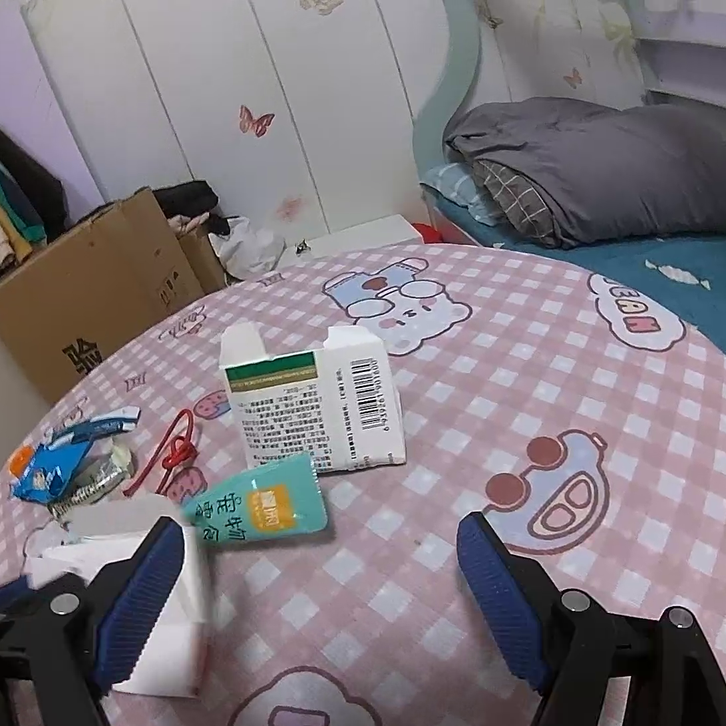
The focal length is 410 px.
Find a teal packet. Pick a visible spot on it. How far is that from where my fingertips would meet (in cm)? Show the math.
Where the fingertips would meet: pixel (324, 523), depth ≈ 12.9 cm
Teal packet: pixel (275, 500), depth ≈ 15.5 cm
Ahead = object depth - fingertip depth = 15.5 - 12.9 = 2.6 cm
Right of the fingertips ≈ -1.9 cm
Down from the fingertips ≈ -0.2 cm
Straight-line distance = √(ahead² + right² + down²) = √(2.6² + (-1.9)² + (-0.2)²) = 3.2 cm
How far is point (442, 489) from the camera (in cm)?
16.0
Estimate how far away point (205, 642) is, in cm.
13.5
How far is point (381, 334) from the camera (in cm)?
25.3
